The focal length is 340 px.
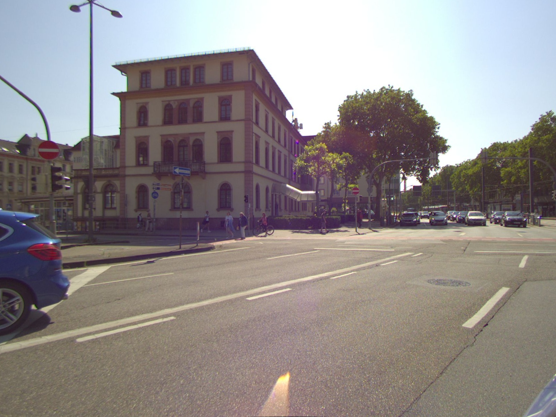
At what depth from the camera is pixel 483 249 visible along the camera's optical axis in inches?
498

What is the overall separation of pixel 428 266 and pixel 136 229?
1220 inches

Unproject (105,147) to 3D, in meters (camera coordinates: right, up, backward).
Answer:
(-33.80, 11.55, -68.45)

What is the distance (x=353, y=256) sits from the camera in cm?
1123

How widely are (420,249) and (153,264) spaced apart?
31.9 ft

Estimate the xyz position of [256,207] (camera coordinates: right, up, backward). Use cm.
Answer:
(-207, 10, -3367)

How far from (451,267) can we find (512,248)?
5979 millimetres

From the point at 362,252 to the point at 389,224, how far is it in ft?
82.0

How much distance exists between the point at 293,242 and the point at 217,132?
17984 millimetres

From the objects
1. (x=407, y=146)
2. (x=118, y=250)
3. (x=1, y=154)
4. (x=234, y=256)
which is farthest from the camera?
(x=1, y=154)

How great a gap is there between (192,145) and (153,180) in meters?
5.08

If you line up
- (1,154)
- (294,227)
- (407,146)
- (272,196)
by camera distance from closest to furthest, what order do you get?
(294,227), (272,196), (407,146), (1,154)

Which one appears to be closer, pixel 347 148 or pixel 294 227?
pixel 294 227

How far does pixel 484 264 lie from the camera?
912 cm

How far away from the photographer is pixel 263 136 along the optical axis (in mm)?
35618

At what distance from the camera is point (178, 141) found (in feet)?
109

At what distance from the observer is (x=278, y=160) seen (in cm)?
4206

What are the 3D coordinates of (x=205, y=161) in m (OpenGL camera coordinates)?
(-6.73, 4.26, -32.43)

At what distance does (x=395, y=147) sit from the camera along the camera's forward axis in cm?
4535

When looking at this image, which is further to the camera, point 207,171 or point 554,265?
point 207,171

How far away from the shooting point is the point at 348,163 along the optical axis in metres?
40.4

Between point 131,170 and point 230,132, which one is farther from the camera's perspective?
point 131,170

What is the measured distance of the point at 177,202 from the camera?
111 feet
